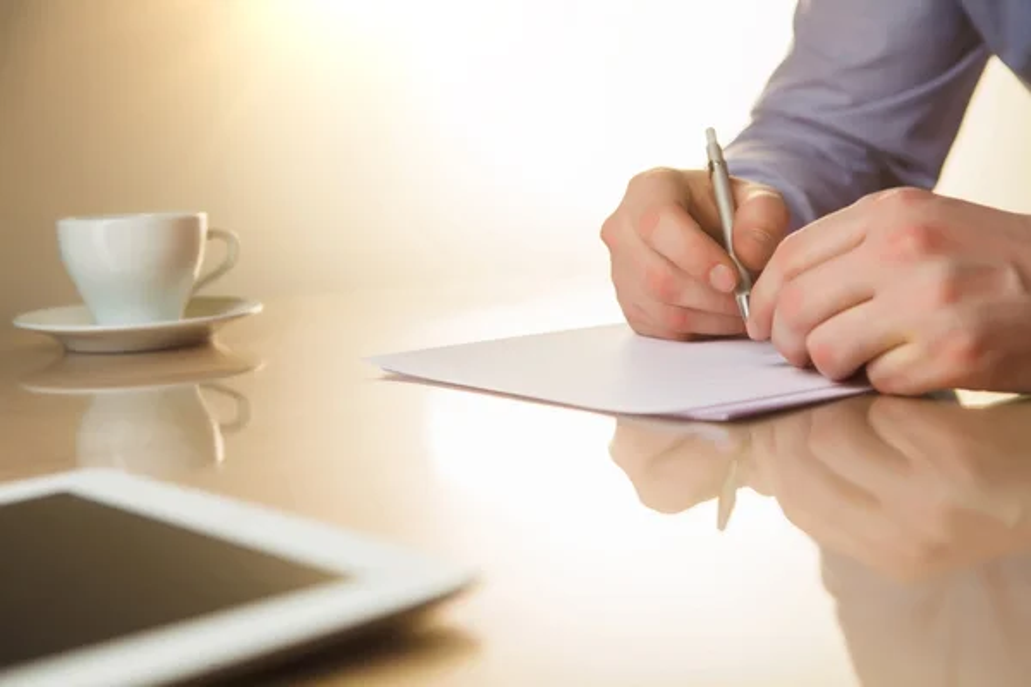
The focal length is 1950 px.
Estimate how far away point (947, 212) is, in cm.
101.8
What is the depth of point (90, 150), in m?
1.555
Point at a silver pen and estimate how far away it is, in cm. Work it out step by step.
Location: (727, 215)
Edge pixels: (710, 127), (746, 320)
Span in pixels = √((746 − 710)² + (320 − 127)²) = 196 px
True span ≈ 12.2 cm
Distance from the camera = focal length × true span ÷ span in pixels = 1950 × 12.2 ÷ 196 = 121.4 cm
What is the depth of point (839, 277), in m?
1.008
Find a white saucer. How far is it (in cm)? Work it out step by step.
Location: (136, 335)
Edge pixels: (14, 325), (260, 311)
Span in pixels = √((260 − 14)² + (325 − 311)²) = 246 px
True span ≈ 16.6 cm
Distance from the camera = focal length × true span ÷ span in pixels = 1950 × 16.6 ÷ 246 = 131.6 cm
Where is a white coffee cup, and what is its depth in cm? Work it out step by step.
Location: (140, 263)
Edge pixels: (64, 265), (237, 256)
Span in pixels = √((237 − 64)² + (265 − 256)²) = 173 px
True span ≈ 11.8 cm
Distance from the camera = focal length × true span ÷ span in pixels = 1950 × 11.8 ÷ 173 = 133.0 cm
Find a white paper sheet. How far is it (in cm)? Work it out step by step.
Location: (624, 373)
Edge pixels: (370, 359), (868, 387)
Span in pixels = √((868 − 370)² + (387 − 359)²) = 499 px
True span ≈ 27.3 cm
Distance from the camera = focal length × true span ÷ span in pixels = 1950 × 27.3 ÷ 499 = 106.7 cm
